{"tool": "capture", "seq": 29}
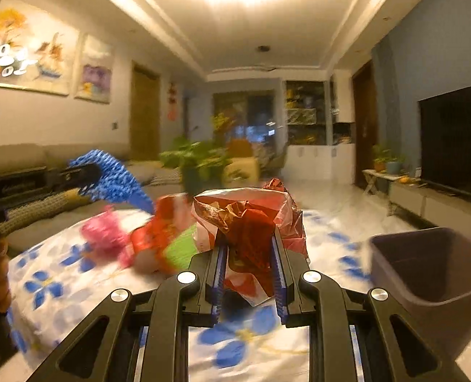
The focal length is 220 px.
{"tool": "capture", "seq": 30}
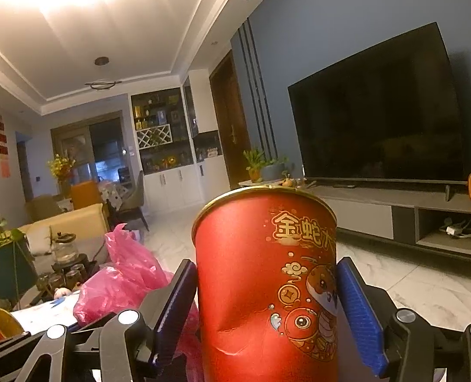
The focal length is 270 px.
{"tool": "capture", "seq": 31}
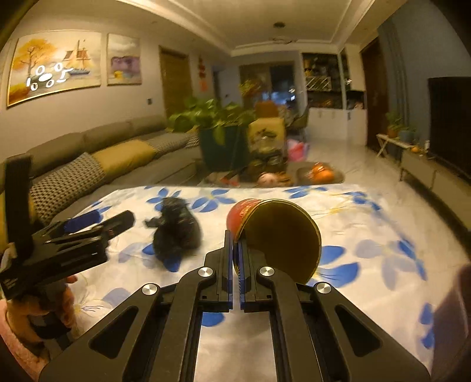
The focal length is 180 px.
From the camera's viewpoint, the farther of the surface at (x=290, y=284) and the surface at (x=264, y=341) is the surface at (x=264, y=341).
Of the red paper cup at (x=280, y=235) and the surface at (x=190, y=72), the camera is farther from the surface at (x=190, y=72).
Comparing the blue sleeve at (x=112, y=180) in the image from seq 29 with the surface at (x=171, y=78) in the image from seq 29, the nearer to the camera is the blue sleeve at (x=112, y=180) in the image from seq 29.
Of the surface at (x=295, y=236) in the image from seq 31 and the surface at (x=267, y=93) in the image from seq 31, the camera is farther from the surface at (x=267, y=93) in the image from seq 31.
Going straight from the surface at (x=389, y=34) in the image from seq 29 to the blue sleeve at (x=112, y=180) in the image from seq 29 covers 3.57 m.
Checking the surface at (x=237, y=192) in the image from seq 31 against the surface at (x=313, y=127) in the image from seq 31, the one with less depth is the surface at (x=237, y=192) in the image from seq 31.
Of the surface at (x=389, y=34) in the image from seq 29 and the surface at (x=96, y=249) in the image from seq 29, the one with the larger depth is the surface at (x=389, y=34) in the image from seq 29.
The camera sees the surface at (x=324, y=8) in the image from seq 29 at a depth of 2.07 m.
